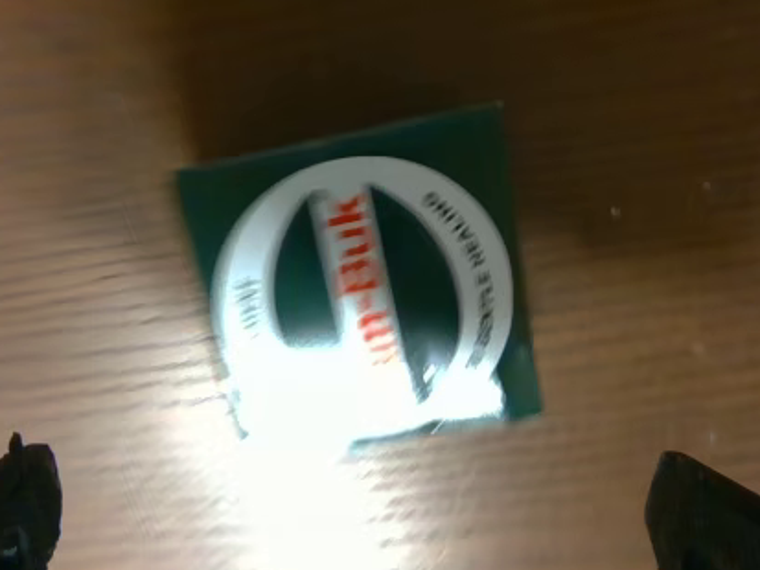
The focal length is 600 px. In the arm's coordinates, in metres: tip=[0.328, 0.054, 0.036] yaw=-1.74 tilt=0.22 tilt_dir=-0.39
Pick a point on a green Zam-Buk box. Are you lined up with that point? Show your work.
Green Zam-Buk box: at (354, 228)
Where the gripper would land: (345, 420)
Gap right in the image ≈ 0.002 m
Gap up in the image ≈ 0.040 m
Image right, in the arm's axes = (cos(yaw), sin(yaw)) = (cos(-1.74), sin(-1.74)) = (-0.168, -0.986)
Image up, in the arm's axes = (-sin(yaw), cos(yaw)) = (0.986, -0.168)
Move = gap right × image right + gap up × image up = 0.002 × (-0.168, -0.986) + 0.040 × (0.986, -0.168) = (0.039, -0.009) m
Goal = tip + move = (0.328, 0.054) + (0.039, -0.009) = (0.367, 0.045) m
Length of the move = √(0.039² + (-0.009)²) = 0.040 m
Lined up (within 0.02 m)? 0.040 ≥ 0.02, so no
